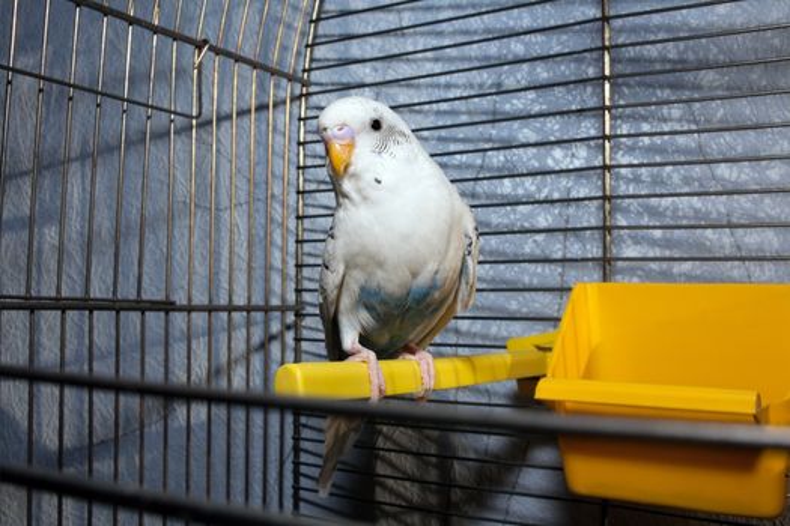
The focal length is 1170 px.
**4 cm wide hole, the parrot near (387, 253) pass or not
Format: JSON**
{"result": false}

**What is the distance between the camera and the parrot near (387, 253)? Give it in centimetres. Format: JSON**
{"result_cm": 48.1}

